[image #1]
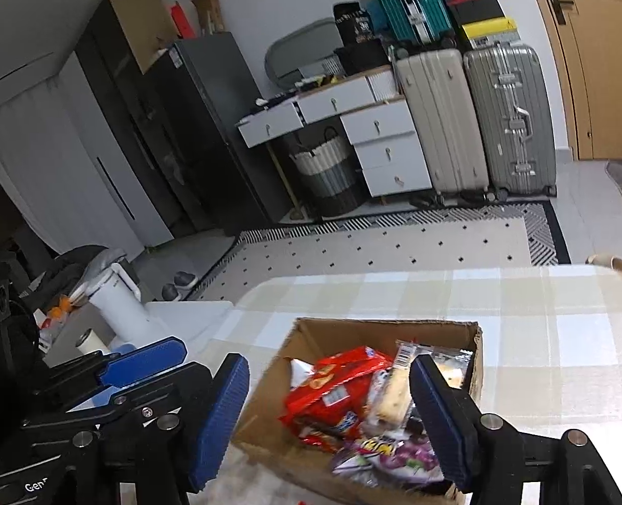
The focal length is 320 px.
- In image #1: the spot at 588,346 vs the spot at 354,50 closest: the spot at 588,346
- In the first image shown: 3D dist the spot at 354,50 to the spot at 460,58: 20 in
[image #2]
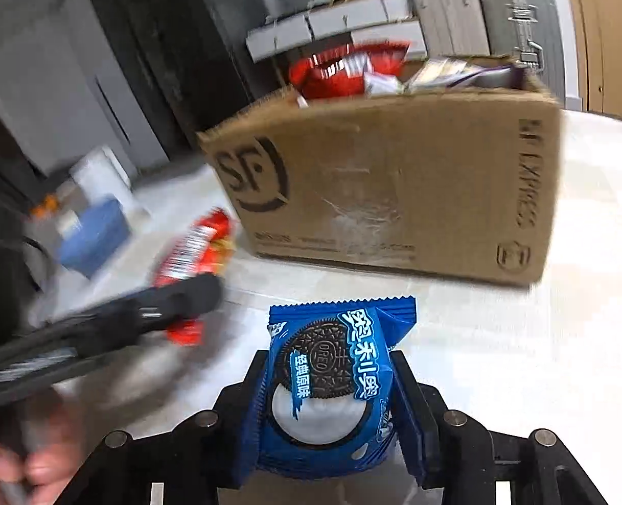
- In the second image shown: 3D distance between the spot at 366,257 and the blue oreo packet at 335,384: 4 in
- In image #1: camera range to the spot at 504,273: 15 in
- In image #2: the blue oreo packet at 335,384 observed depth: 4 in
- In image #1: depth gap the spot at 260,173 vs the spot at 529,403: 72 in
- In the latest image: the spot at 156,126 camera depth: 99 in
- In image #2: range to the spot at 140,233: 18 in
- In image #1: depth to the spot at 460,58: 42 in
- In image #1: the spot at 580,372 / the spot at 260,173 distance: 80 in
